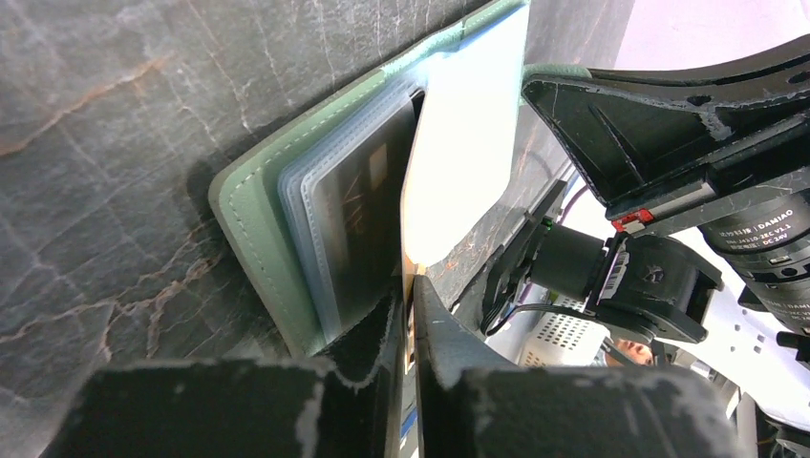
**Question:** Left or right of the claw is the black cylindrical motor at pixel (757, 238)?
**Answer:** Right

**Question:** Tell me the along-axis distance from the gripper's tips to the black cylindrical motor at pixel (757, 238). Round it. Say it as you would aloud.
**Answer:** Four centimetres

